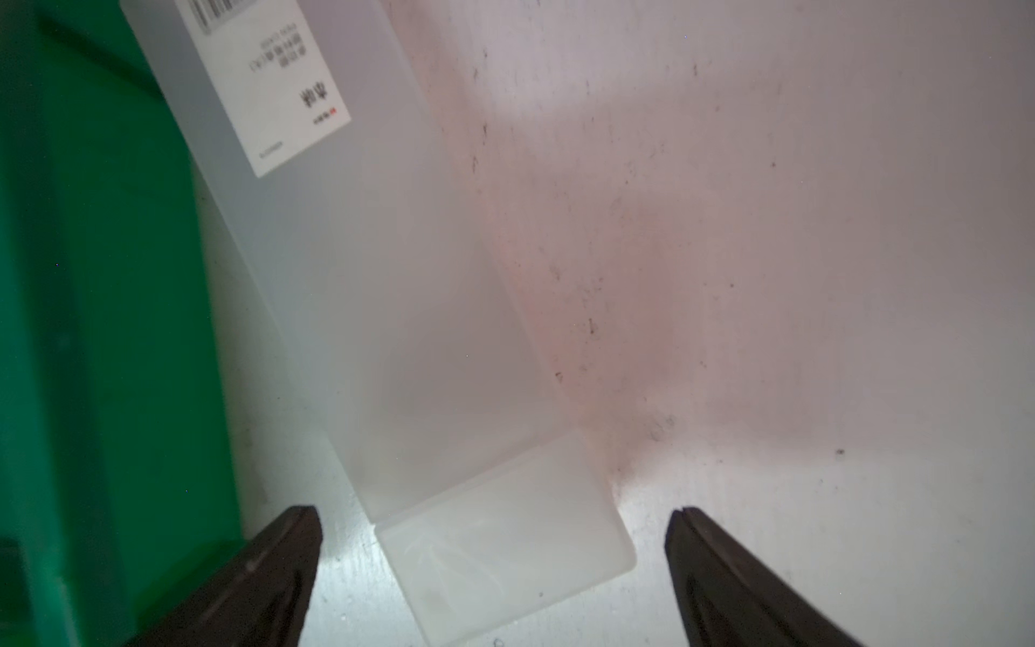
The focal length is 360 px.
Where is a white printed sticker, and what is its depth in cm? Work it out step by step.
Location: (267, 70)
Edges: (216, 89), (316, 44)
Apparent span = sqrt((316 - 216)**2 + (89 - 44)**2) = 110 px
Physical span ~ 3.3 cm
Distance from the camera = focal length * physical span / apparent span = 360 * 3.3 / 110 = 10.8 cm
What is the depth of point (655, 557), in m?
0.13
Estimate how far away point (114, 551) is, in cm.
9.5
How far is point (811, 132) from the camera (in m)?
0.12
